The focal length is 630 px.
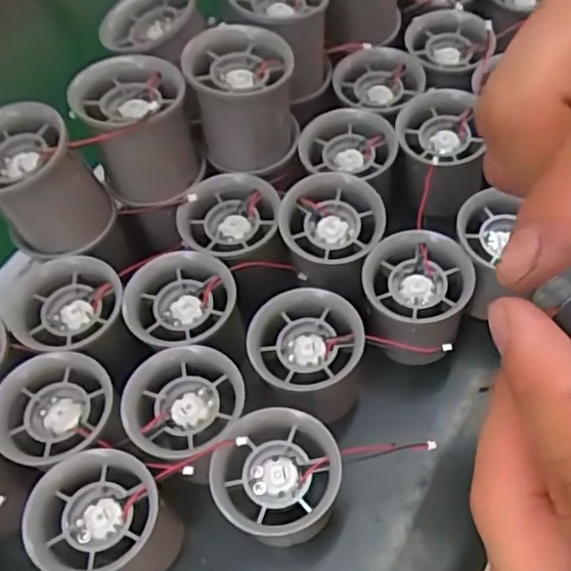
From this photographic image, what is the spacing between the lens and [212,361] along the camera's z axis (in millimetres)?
312

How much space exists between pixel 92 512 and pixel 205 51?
0.777 feet

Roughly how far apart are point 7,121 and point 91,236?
0.06 metres

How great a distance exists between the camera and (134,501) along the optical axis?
0.920 feet

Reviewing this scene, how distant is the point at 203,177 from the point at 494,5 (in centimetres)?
23.4

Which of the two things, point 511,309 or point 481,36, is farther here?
point 481,36

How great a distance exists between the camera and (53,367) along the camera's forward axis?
319mm

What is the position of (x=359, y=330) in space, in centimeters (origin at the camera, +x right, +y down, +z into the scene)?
(3.7, 2.3, 30.6)

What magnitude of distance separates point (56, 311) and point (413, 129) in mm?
225

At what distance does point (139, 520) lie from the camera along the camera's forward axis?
0.28 meters

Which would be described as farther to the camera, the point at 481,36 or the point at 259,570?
the point at 481,36

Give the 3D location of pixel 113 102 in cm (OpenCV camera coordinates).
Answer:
(-8.6, -9.0, 35.3)

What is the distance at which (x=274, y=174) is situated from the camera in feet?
1.23

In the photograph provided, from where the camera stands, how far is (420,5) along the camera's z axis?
1.438 ft

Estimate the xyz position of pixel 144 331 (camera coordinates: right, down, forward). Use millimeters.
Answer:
(-69, 25, 326)

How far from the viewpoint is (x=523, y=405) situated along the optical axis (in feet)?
0.38

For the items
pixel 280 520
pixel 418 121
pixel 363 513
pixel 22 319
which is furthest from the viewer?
pixel 418 121

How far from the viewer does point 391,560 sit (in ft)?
0.95

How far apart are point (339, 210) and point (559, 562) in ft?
0.87

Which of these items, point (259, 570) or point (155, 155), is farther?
point (155, 155)

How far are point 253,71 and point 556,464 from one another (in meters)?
0.30

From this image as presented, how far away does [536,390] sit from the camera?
11.3 centimetres

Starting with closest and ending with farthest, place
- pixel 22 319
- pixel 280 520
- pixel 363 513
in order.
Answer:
pixel 280 520 < pixel 363 513 < pixel 22 319
